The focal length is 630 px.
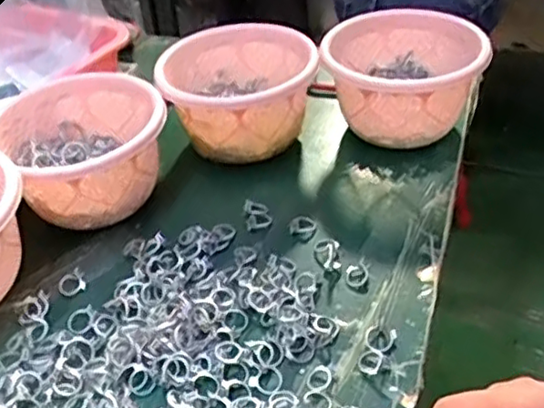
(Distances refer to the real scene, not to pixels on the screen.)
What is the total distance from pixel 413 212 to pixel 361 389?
0.574 feet

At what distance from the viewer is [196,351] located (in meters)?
0.426

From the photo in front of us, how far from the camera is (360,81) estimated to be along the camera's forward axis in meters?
0.528

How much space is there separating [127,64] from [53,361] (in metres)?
0.427

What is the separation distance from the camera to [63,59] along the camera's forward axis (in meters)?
0.652

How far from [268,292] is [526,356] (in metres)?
0.981

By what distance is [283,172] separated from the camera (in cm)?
58.1

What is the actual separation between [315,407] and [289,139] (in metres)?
0.265

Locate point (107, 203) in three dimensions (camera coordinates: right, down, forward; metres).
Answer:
(-0.133, 0.000, 0.512)

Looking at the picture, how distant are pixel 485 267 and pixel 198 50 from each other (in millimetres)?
1047

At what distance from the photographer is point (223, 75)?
62.9 cm

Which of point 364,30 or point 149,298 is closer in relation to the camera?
point 149,298

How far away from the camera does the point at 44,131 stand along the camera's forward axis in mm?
576

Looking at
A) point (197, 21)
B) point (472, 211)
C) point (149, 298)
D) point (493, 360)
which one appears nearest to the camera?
point (149, 298)

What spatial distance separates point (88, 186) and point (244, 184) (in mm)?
145

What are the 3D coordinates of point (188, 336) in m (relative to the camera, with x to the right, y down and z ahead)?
(-0.057, 0.090, 0.432)

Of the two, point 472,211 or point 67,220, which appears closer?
point 67,220

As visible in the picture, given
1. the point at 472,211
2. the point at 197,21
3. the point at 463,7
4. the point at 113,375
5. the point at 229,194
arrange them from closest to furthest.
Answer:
the point at 113,375 < the point at 229,194 < the point at 463,7 < the point at 472,211 < the point at 197,21

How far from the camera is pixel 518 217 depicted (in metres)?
1.357

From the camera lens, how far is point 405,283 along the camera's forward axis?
0.463 metres

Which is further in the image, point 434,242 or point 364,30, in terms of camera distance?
point 364,30

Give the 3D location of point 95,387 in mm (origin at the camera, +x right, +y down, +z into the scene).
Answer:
(-115, 119, 412)

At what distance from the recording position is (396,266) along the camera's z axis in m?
0.476
